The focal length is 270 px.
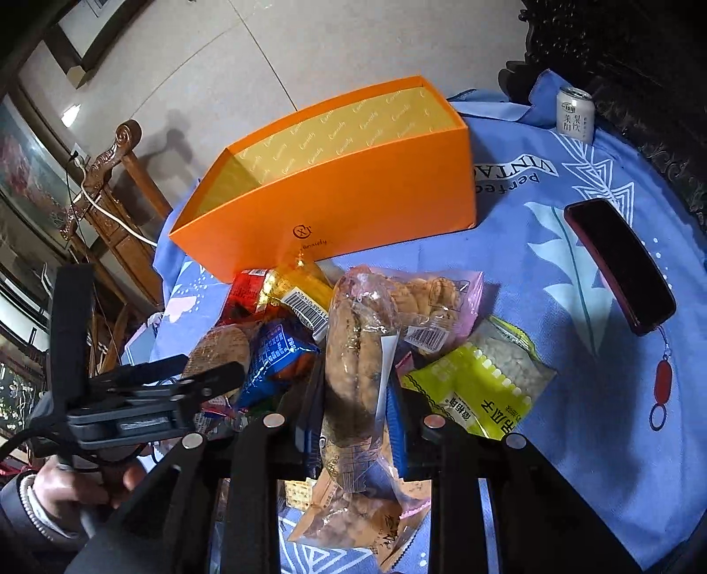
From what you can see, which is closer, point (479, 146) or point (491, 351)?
point (491, 351)

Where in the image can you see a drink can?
(574, 115)

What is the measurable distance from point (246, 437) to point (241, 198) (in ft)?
0.733

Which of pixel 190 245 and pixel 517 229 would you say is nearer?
pixel 517 229

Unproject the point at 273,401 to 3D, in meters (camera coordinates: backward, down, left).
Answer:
(-0.198, 0.080, 0.065)

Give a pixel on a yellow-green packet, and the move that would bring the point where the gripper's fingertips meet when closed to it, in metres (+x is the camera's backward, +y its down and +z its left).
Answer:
(477, 389), offset (-0.027, 0.021, -0.077)

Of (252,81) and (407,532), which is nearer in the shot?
(407,532)

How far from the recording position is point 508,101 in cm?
33.0

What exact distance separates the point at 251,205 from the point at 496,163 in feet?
1.006

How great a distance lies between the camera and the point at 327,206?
239mm

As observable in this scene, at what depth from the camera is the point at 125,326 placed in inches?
28.64

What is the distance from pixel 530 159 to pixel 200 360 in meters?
0.428

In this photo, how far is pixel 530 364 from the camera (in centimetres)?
16.0

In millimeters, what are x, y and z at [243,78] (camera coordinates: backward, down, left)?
(-360, -428, 215)

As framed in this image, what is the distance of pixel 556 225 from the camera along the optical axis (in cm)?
21.5

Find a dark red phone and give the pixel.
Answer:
(618,265)

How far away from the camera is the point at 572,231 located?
20.8 cm

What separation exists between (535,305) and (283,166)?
42.6 centimetres

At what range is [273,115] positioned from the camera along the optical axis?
0.443m

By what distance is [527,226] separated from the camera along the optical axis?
0.227 metres
